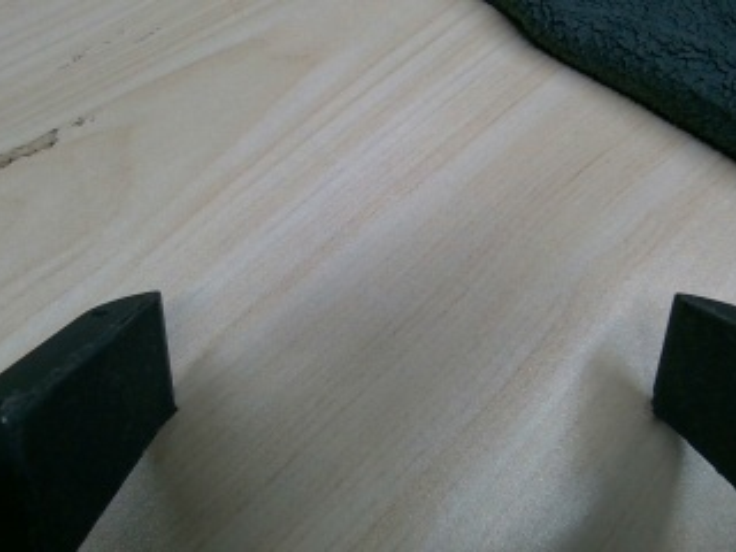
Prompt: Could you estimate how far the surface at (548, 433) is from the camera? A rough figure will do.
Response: Approximately 96 mm

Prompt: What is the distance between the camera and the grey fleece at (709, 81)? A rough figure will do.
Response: Approximately 125 mm

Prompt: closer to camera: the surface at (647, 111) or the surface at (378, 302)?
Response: The surface at (378, 302)

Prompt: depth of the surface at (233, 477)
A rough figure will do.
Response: Approximately 93 mm

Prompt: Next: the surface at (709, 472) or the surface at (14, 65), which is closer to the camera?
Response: The surface at (709, 472)

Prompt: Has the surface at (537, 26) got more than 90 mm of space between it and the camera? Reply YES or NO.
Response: YES

